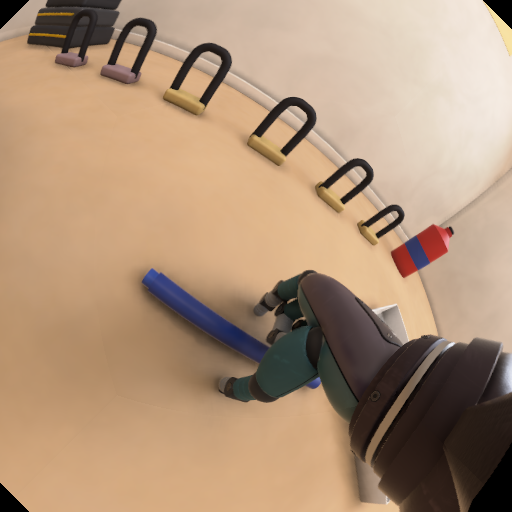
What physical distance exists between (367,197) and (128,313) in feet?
4.626

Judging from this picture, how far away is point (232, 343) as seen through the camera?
0.165 metres

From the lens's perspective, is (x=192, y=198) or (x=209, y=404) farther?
(x=192, y=198)

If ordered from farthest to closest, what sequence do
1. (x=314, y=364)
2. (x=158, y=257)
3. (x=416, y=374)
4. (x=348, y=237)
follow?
(x=348, y=237), (x=158, y=257), (x=314, y=364), (x=416, y=374)

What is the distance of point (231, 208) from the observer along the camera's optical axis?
0.279 meters

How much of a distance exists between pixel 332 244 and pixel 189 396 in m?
0.392

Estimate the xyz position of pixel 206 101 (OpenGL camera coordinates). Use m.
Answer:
(-0.109, 0.340, -0.356)

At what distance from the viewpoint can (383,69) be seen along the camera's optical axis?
585mm

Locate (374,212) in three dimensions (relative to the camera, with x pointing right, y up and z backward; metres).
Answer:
(0.721, 0.265, -1.092)

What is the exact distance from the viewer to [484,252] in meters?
0.870

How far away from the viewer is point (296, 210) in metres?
0.399

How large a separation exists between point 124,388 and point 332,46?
125.9 centimetres

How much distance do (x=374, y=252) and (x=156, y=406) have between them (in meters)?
0.721

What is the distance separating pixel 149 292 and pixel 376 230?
3.162 ft

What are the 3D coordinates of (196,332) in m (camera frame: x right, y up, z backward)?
(-0.052, -0.067, -0.166)

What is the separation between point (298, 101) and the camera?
0.347 meters

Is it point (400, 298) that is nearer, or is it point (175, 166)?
point (175, 166)

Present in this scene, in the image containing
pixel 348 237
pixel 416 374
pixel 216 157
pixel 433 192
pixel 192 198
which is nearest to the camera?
pixel 416 374

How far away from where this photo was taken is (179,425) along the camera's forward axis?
0.113 metres

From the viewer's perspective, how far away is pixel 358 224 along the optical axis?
0.635 metres

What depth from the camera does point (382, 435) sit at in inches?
1.41

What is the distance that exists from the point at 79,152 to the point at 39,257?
0.147 metres

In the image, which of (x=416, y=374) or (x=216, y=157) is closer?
(x=416, y=374)
